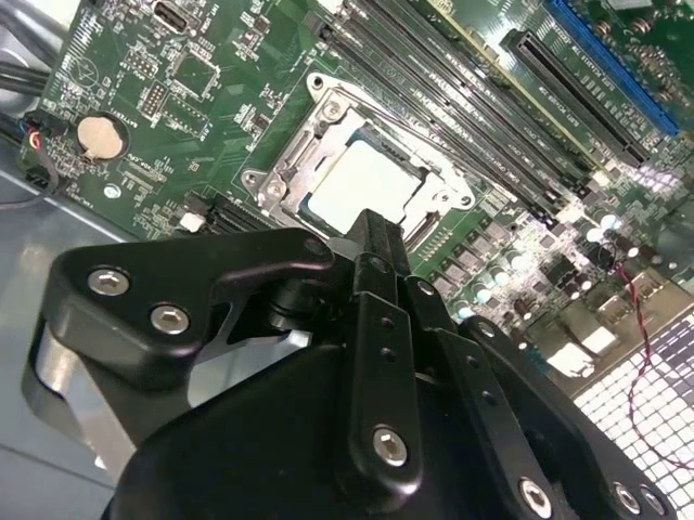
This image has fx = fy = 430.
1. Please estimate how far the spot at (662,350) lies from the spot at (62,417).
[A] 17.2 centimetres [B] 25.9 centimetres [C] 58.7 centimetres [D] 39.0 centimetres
[B] 25.9 centimetres
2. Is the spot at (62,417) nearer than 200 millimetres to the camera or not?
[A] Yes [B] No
[A] Yes
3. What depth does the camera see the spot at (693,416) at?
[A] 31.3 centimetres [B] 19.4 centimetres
[B] 19.4 centimetres
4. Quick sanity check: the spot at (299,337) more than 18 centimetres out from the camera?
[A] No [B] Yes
[A] No
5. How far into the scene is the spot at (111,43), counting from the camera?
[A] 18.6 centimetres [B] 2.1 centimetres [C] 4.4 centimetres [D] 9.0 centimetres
[A] 18.6 centimetres
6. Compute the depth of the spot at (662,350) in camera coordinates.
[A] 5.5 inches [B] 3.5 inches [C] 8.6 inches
[C] 8.6 inches
